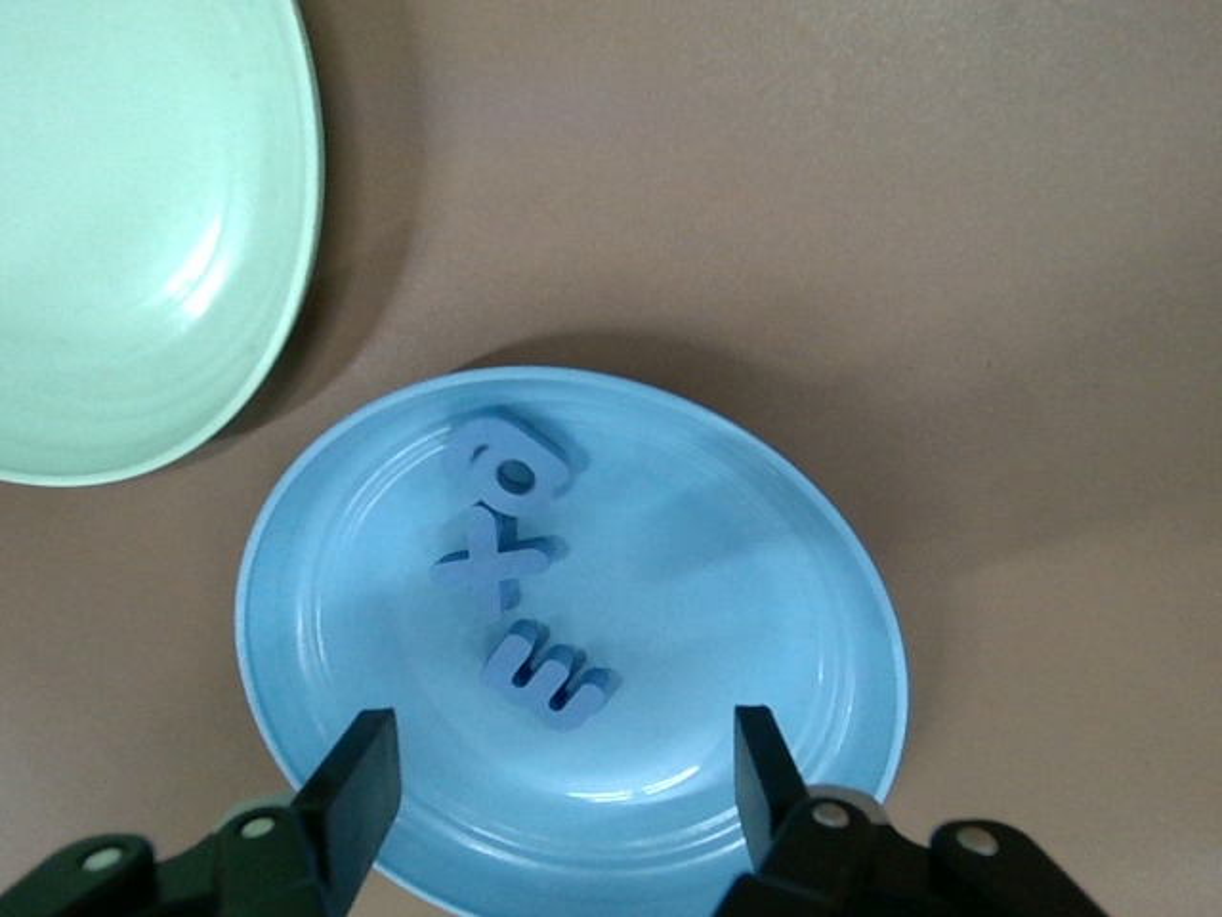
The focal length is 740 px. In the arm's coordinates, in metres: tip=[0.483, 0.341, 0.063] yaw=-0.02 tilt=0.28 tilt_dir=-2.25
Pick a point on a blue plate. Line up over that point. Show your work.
Blue plate: pixel (707, 581)
Where the gripper would land: (613, 591)
Offset right in the picture ≈ 0.028 m
Offset up in the picture ≈ 0.006 m
Picture right, in the arm's axes = (cos(yaw), sin(yaw)) = (cos(-0.02), sin(-0.02)) = (1.000, -0.020)
Picture up, in the arm's axes = (-sin(yaw), cos(yaw)) = (0.020, 1.000)
Move = offset right × picture right + offset up × picture up = 0.028 × (1.000, -0.020) + 0.006 × (0.020, 1.000) = (0.028, 0.005) m
New position = tip + move = (0.483, 0.341) + (0.028, 0.005) = (0.511, 0.346) m
Length of the move = √(0.028² + 0.005²) = 0.028 m
Lined up to begin with (within 0.02 m)? 0.028 ≥ 0.02, so no
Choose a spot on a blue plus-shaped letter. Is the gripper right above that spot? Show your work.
Blue plus-shaped letter: pixel (489, 572)
Where the gripper would land: (613, 591)
Offset right in the picture ≈ -0.037 m
Offset up in the picture ≈ 0.005 m
Picture right, in the arm's axes = (cos(yaw), sin(yaw)) = (cos(-0.02), sin(-0.02)) = (1.000, -0.020)
Picture up, in the arm's axes = (-sin(yaw), cos(yaw)) = (0.020, 1.000)
Move = offset right × picture right + offset up × picture up = -0.037 × (1.000, -0.020) + 0.005 × (0.020, 1.000) = (-0.037, 0.006) m
New position = tip + move = (0.483, 0.341) + (-0.037, 0.006) = (0.446, 0.347) m
Length of the move = √((-0.037)² + 0.006²) = 0.037 m
Lined up (within 0.02 m)? 0.037 ≥ 0.02, so no
